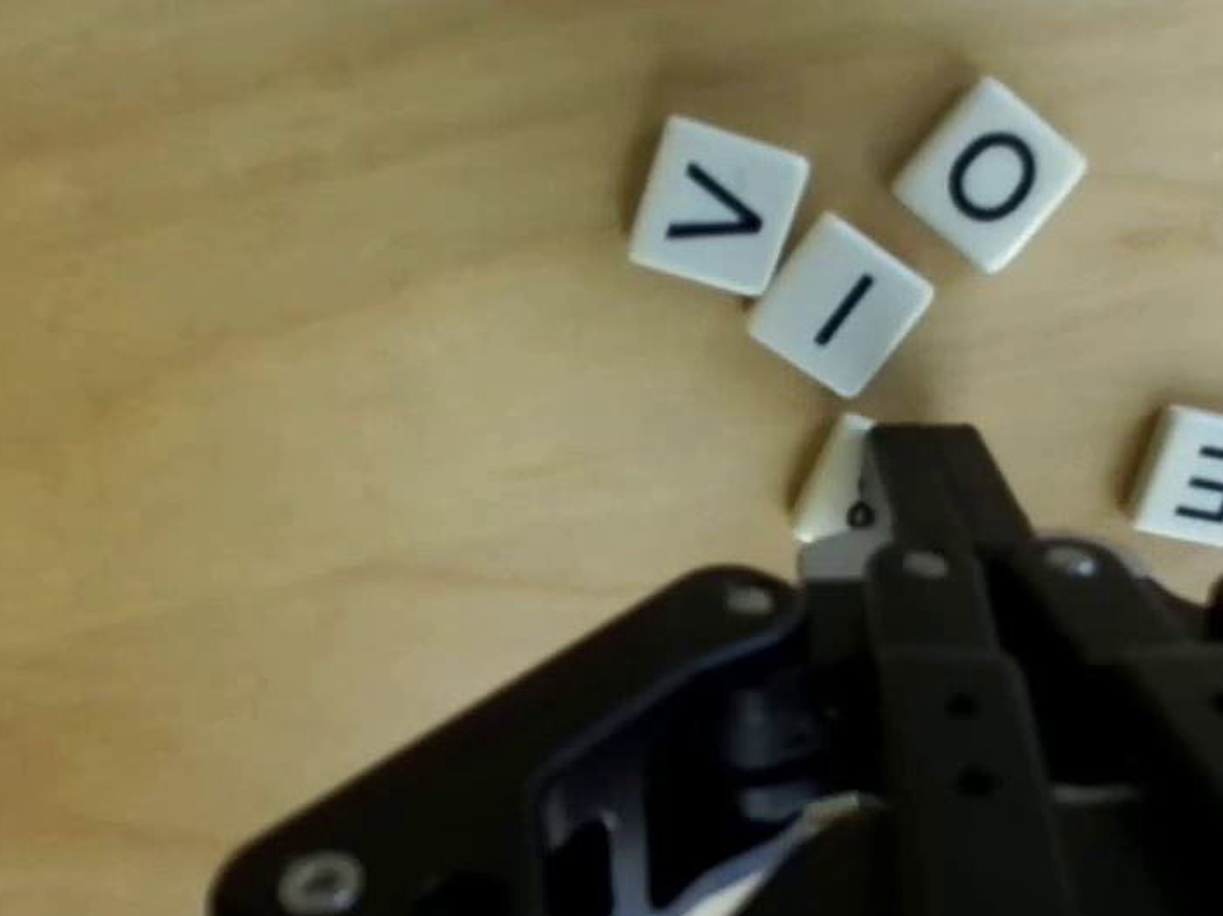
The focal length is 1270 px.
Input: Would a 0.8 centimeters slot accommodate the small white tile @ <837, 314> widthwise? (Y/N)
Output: N
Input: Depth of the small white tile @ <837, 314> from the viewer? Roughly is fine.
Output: 16 centimeters
